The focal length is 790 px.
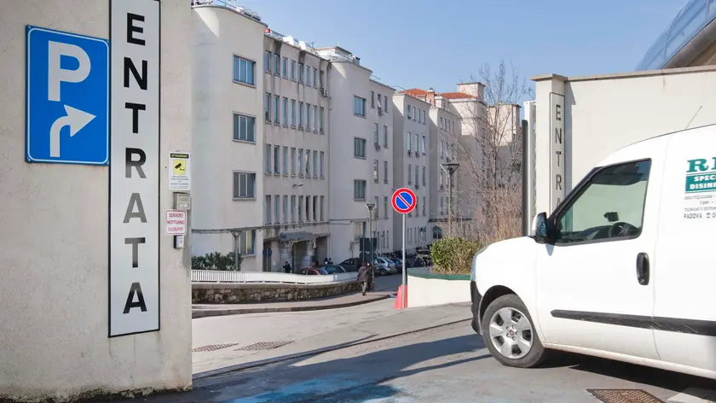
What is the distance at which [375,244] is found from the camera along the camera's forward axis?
180 feet

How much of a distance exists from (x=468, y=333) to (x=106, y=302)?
5.86 metres

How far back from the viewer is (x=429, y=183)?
255ft

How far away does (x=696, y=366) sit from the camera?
6.23m

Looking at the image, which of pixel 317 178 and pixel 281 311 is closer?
pixel 281 311

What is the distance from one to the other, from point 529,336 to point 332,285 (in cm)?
3234

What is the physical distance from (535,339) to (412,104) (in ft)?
216

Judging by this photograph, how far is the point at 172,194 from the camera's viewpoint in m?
7.48

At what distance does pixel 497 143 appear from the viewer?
39.9 metres

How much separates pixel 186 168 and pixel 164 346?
169 centimetres

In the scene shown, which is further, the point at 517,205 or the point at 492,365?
the point at 517,205

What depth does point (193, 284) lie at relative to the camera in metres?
33.3

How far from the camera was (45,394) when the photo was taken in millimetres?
6551

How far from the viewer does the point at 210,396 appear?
24.2ft

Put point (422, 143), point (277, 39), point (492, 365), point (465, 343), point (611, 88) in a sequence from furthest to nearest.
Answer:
point (422, 143) > point (277, 39) > point (611, 88) > point (465, 343) > point (492, 365)

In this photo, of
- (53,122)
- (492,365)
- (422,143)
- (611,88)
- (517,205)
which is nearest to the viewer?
(53,122)

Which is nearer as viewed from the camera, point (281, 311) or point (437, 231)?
point (281, 311)

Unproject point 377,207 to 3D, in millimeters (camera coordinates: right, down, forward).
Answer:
(1536, 512, 62938)

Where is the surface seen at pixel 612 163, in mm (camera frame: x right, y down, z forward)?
(2340, -349, 7227)

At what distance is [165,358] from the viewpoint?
739cm

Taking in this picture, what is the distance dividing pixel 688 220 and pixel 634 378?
2044 millimetres

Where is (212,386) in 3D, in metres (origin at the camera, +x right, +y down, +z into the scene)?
(-1.47, 1.87, 7.96)

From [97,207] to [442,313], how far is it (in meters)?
8.65
